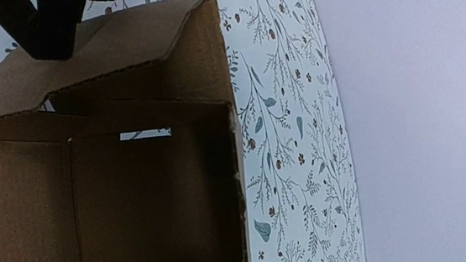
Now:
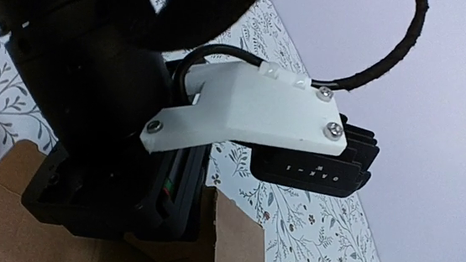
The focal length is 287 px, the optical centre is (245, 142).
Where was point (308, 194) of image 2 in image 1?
[301, 129]
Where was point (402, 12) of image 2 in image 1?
out of view
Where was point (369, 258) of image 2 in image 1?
[352, 215]
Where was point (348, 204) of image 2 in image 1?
[340, 151]
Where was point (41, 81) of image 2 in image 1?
moved
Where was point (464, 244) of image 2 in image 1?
[453, 220]
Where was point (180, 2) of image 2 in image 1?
moved
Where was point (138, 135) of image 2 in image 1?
moved
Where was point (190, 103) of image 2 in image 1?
out of view
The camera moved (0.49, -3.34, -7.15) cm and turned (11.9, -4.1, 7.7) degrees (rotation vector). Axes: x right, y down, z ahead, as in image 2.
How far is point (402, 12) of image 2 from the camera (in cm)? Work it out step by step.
Same point in image 1: out of view, so can't triangulate
Depth by eye ~ 50.2 cm
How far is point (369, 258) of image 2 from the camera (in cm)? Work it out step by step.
Same point in image 1: (352, 215)
Lens distortion: too large to triangulate
Depth by eye ~ 54.8 cm
